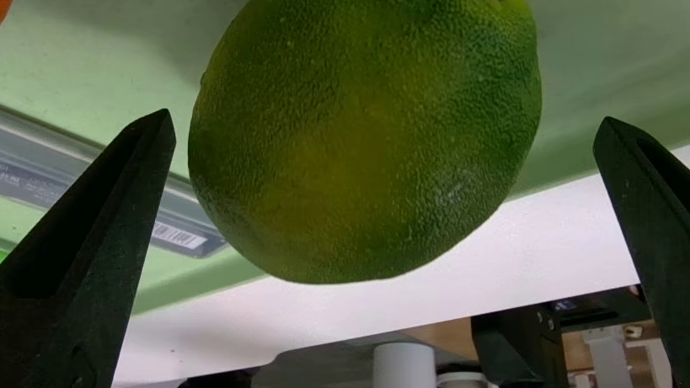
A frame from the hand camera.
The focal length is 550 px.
[request] Check if point column 571, row 263 is closer to camera than point column 211, row 78. (yes/no)
[reply] no
[request] Who's farther from the camera here, point column 89, row 259 or point column 302, row 263?
[reply] point column 302, row 263
[request] How far away from the viewer does point column 510, row 44 sit, in cm?
[reply] 8.2
[request] camera to point column 660, row 29 distance pls
Use cm.
[reply] 12.7
[request] Tell me the distance from the camera to point column 296, row 273. Use cm.
[reply] 10.9
[request] Any idea how far point column 89, row 259 is from point column 660, row 29, in cm?
[reply] 13.0
